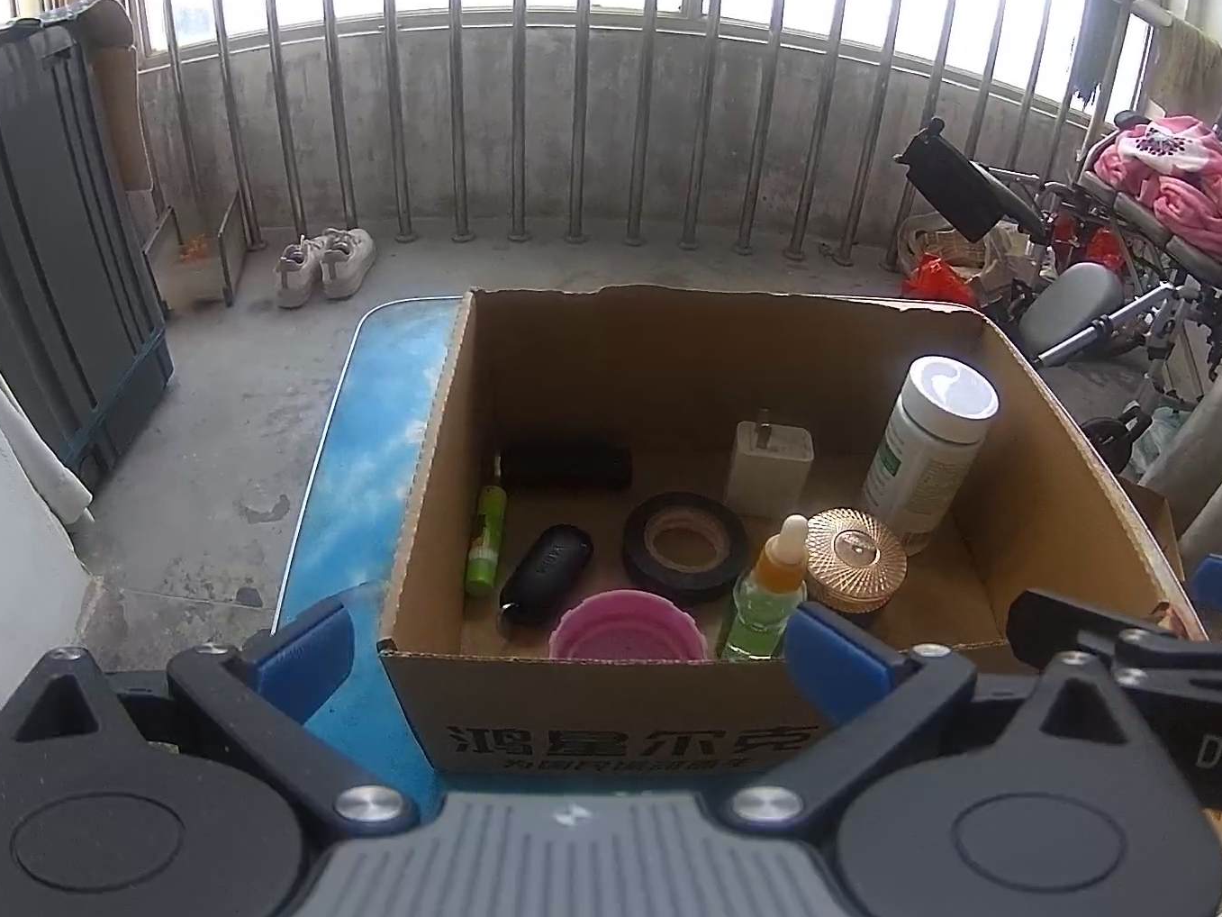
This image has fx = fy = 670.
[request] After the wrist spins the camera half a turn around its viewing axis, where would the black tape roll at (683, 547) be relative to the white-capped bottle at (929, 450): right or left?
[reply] right
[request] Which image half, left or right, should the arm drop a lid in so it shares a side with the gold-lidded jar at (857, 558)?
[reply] right
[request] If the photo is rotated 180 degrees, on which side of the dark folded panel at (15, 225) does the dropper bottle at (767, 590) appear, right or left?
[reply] left
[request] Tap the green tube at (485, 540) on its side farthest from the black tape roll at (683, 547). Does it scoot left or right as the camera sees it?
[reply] right
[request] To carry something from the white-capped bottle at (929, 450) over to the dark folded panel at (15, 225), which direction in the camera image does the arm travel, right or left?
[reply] left
